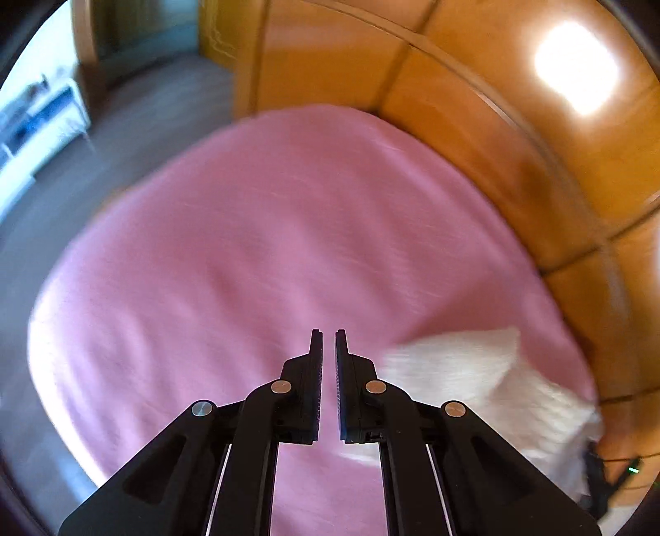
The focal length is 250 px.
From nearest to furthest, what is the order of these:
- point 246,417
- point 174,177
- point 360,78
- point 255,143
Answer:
point 246,417, point 174,177, point 255,143, point 360,78

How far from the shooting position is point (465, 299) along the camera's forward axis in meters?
0.240

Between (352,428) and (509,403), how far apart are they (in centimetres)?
26.9

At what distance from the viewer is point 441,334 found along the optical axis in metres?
0.217

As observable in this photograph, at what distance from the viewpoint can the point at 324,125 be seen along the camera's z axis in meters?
0.274

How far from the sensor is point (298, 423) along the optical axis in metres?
0.066

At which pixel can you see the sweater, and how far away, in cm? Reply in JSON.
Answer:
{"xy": [474, 371], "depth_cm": 20.9}

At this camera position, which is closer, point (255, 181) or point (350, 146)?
point (255, 181)

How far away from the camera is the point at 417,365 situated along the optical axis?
7.79 inches

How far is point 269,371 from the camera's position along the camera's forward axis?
0.169 metres

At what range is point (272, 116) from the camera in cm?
25.3

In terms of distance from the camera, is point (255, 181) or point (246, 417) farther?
point (255, 181)

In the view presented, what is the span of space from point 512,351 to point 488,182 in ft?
0.836

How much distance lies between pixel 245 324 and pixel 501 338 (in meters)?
0.265

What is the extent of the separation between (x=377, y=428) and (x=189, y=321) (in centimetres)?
15.3

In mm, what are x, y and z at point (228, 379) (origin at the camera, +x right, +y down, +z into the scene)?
(-70, 74, 159)

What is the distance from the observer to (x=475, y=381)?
207mm

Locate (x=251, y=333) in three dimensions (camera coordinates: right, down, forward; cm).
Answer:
(-5.6, 4.2, 17.5)

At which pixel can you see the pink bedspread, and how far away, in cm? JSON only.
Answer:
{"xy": [268, 248], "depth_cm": 20.1}
